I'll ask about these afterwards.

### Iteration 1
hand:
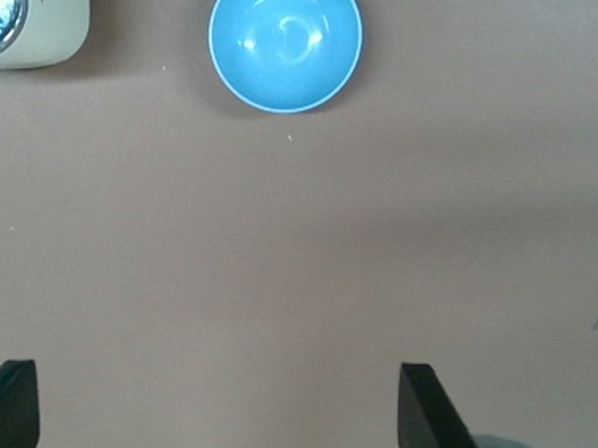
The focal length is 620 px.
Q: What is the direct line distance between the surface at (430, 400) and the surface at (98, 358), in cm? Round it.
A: 58 cm
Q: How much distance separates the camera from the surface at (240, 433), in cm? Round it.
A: 68 cm
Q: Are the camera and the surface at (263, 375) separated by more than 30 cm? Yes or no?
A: yes
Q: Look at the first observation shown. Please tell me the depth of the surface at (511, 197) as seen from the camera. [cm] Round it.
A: 63 cm
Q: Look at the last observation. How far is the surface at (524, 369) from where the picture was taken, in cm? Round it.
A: 67 cm

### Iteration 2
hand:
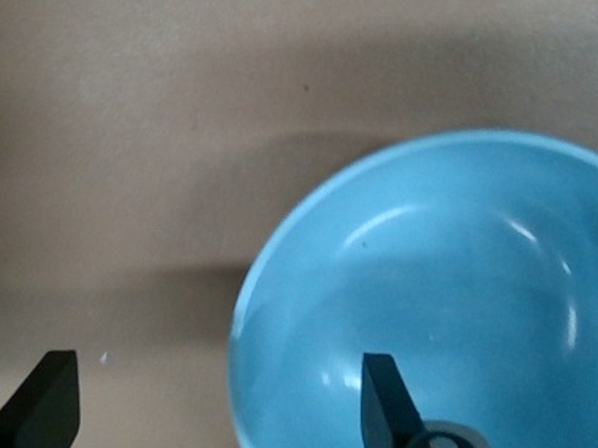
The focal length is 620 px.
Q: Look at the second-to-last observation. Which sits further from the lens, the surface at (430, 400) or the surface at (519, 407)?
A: the surface at (519, 407)

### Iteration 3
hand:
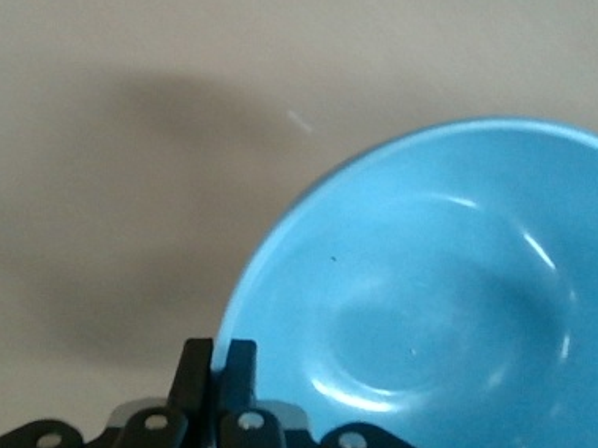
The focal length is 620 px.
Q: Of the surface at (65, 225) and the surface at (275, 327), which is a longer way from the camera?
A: the surface at (65, 225)
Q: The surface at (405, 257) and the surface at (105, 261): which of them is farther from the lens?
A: the surface at (105, 261)
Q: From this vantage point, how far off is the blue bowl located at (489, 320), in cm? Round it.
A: 20 cm
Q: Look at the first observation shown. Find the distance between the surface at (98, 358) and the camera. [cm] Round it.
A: 65 cm
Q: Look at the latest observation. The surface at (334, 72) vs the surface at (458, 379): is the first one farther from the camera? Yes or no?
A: yes
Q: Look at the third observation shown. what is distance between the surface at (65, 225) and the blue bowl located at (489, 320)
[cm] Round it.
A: 17 cm
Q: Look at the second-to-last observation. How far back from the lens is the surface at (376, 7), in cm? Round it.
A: 20 cm
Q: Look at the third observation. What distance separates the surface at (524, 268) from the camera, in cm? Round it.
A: 19 cm
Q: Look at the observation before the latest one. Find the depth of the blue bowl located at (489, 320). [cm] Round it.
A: 22 cm
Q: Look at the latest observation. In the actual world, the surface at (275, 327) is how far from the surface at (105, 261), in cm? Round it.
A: 12 cm
